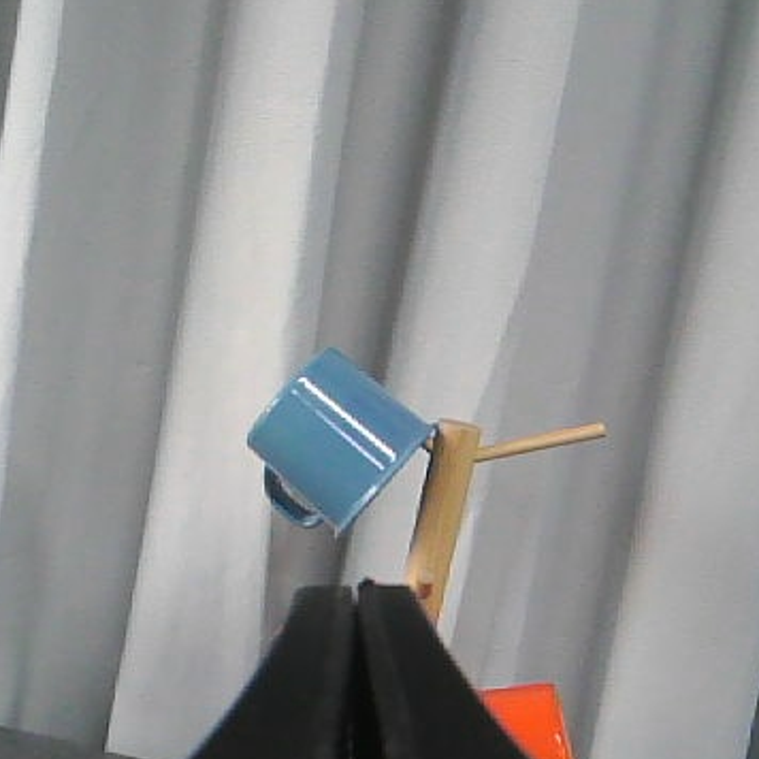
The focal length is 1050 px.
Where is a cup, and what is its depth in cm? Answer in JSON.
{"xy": [331, 438], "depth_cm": 48.8}
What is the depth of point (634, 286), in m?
0.65
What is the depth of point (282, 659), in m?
0.10
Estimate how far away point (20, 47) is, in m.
0.60
